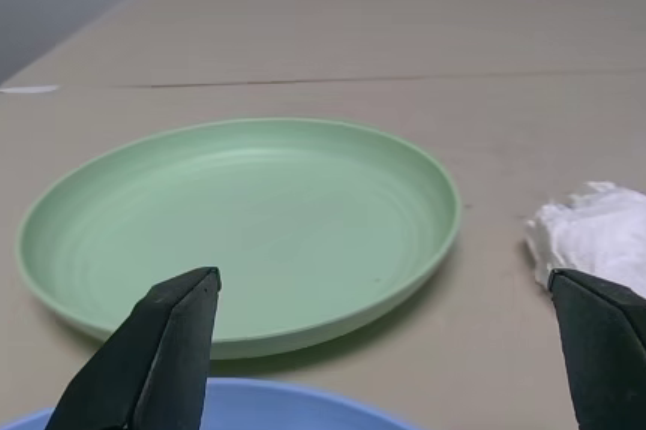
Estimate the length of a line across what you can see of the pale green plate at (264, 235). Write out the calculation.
Real span ≈ 18.7 cm
Edge pixels: (21, 270), (460, 208)
Span in the image = √((460 − 21)² + (270 − 208)²) = 443 px
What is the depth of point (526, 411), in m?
0.195
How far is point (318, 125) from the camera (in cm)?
36.5
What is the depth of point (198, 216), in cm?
30.3
